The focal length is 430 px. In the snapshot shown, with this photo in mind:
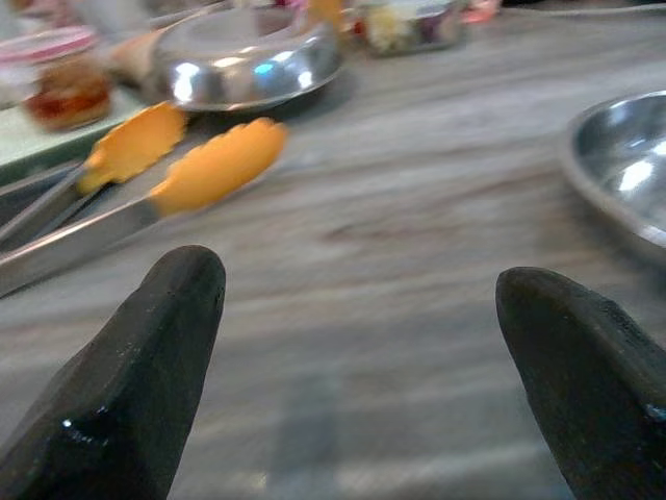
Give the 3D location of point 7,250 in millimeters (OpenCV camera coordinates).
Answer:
(-149, 1, 191)

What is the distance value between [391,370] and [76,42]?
0.304 meters

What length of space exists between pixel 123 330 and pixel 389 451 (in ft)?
0.255

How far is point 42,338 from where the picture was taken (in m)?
0.162

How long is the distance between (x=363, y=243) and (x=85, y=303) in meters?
0.117

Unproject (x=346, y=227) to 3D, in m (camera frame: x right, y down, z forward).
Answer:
(0.005, -0.009, 0.187)

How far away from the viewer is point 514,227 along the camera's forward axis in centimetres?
17.2

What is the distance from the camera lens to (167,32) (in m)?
0.320

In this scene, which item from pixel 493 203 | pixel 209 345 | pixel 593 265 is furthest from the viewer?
pixel 493 203

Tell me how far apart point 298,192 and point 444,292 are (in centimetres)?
9.6

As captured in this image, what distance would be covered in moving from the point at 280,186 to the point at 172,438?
161 millimetres

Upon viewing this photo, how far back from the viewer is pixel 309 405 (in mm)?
124

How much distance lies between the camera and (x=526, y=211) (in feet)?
0.584

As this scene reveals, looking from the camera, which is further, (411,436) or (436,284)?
(436,284)

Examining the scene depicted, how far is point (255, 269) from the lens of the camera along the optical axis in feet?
0.571

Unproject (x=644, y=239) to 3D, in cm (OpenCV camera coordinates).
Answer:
(9.9, -0.3, 13.4)

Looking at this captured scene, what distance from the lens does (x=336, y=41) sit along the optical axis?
308 millimetres

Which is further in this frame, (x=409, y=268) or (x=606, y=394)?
(x=409, y=268)

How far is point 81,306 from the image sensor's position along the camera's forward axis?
0.170 meters

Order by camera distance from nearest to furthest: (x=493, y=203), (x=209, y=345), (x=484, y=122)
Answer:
(x=209, y=345), (x=493, y=203), (x=484, y=122)

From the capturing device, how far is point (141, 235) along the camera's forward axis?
19.8 centimetres

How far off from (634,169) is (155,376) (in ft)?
0.671

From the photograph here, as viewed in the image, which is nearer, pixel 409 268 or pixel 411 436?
pixel 411 436
